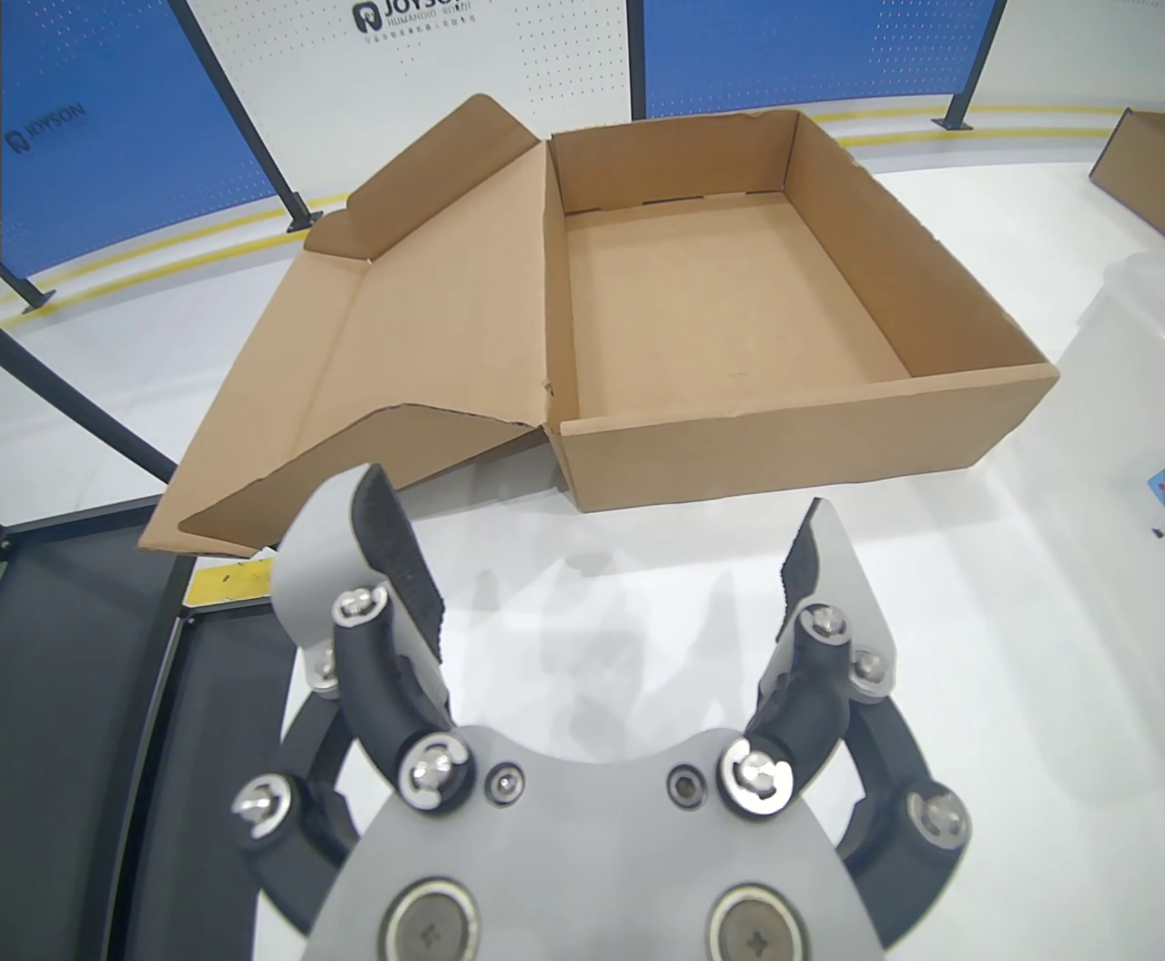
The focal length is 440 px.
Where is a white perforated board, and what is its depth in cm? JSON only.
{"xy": [333, 95], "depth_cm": 131.8}
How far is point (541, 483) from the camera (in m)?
0.248
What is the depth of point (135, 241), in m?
1.523
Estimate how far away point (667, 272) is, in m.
0.331
